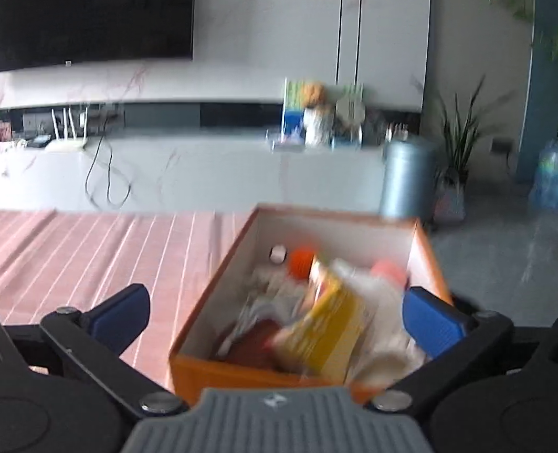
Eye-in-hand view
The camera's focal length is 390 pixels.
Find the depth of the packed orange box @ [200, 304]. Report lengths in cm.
30cm
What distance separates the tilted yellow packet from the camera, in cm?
31cm
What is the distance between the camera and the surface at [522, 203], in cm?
200cm
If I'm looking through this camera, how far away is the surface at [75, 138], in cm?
167cm
